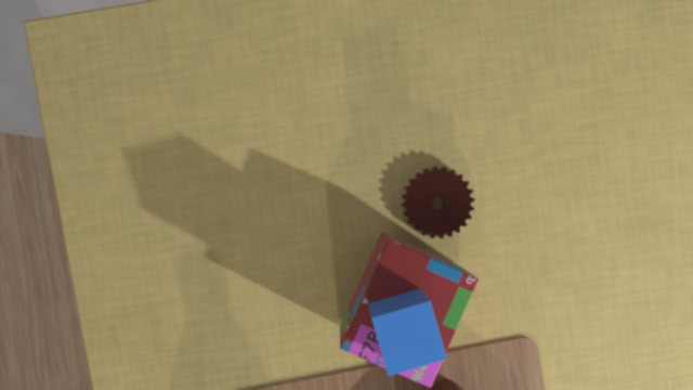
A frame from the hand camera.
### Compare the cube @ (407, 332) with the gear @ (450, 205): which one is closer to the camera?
the cube

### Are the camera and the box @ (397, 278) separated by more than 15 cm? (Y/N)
Y

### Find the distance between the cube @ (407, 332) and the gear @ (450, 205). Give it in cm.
11.6 cm

